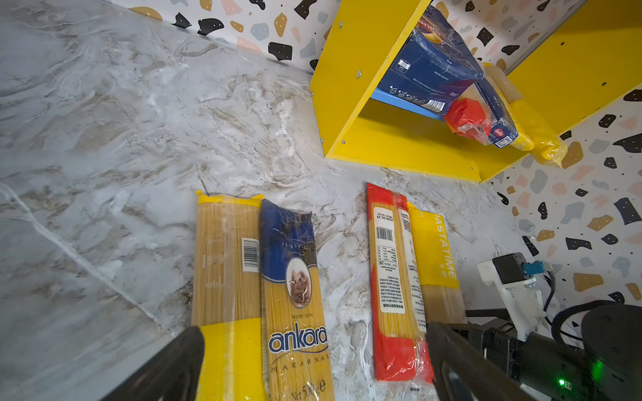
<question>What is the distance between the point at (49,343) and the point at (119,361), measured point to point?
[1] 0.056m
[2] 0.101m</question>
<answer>[1] 0.056m</answer>
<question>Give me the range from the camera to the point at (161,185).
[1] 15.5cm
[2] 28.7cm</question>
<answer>[2] 28.7cm</answer>
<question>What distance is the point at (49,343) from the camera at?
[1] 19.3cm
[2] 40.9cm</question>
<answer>[1] 19.3cm</answer>
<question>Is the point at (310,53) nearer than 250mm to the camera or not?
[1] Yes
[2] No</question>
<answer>[2] No</answer>
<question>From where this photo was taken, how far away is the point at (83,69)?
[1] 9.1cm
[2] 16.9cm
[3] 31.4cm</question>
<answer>[3] 31.4cm</answer>
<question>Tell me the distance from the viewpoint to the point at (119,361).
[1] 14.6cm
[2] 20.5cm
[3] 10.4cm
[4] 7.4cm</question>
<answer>[2] 20.5cm</answer>
